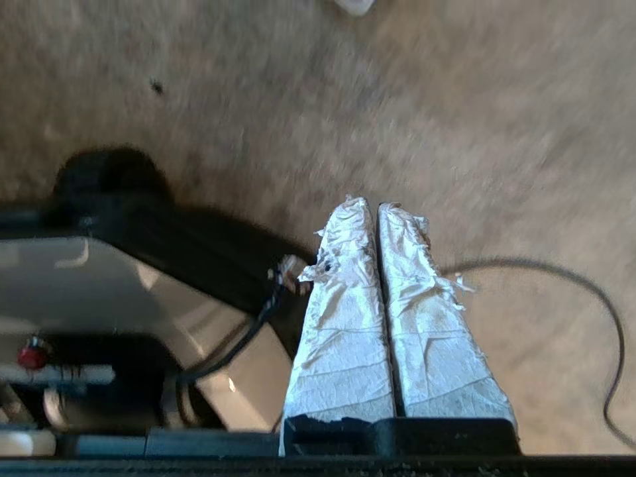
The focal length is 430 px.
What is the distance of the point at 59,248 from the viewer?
324 millimetres

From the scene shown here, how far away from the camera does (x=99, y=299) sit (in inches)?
13.77

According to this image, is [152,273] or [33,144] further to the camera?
[33,144]

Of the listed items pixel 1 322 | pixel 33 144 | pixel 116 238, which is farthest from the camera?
pixel 33 144

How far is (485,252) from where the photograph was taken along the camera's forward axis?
566 mm

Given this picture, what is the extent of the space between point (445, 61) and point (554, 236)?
0.890 feet

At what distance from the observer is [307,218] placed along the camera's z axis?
0.573 meters

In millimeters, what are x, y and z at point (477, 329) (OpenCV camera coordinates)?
(246, 140, 641)

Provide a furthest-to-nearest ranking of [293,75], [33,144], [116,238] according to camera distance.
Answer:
[33,144], [293,75], [116,238]

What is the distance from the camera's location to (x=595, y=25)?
418mm

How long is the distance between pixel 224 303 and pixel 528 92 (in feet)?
1.282

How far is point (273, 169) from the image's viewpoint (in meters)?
0.545

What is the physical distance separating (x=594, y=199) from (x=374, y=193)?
0.274 meters

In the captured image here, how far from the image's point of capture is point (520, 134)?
1.579 ft

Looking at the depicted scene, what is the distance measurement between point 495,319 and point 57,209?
569 mm

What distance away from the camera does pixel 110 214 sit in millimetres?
335

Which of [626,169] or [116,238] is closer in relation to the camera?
[116,238]

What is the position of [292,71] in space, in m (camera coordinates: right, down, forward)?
(-0.028, -0.188, 0.482)

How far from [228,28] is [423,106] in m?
0.232

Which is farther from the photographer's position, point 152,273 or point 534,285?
point 534,285

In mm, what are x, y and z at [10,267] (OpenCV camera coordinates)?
(-241, 23, 342)

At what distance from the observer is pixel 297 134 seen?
51.7cm

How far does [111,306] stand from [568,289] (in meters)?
0.575
